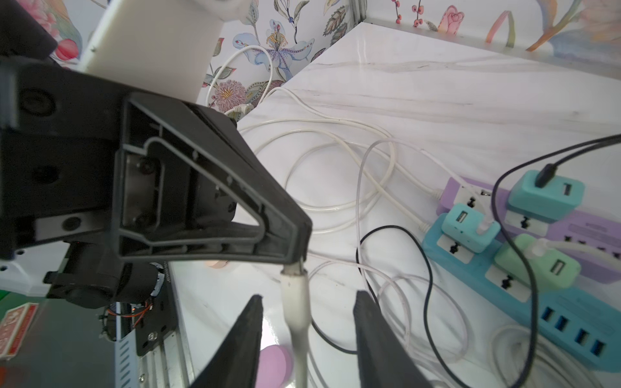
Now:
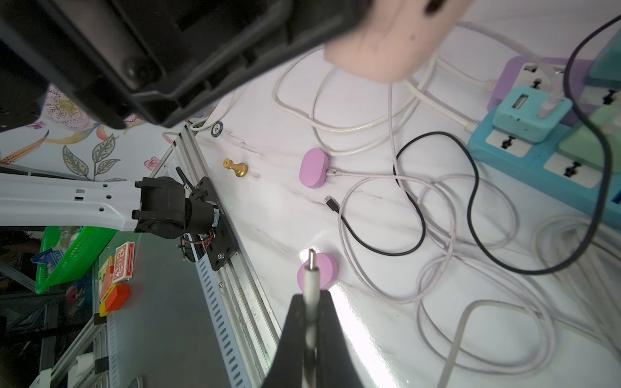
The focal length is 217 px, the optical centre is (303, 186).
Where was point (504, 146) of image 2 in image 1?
[451, 251]
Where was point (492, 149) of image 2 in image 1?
[442, 251]
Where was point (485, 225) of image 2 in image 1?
[439, 327]
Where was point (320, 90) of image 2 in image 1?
[294, 167]
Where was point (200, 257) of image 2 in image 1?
[124, 335]
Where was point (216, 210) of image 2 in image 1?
[161, 276]
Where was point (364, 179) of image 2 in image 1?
[328, 262]
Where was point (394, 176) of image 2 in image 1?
[356, 263]
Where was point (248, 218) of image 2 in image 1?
[198, 289]
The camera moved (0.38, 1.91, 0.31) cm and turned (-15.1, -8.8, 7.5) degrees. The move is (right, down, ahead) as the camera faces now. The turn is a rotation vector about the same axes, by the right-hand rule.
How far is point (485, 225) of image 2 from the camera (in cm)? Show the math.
In image 1: (439, 327)
Lens distortion: small, but non-square pixels can throw off triangulation
Depth ≈ 23.2 cm
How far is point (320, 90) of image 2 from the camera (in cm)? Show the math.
In image 1: (294, 167)
Lens distortion: small, but non-square pixels can throw off triangulation
Depth ≈ 39.6 cm
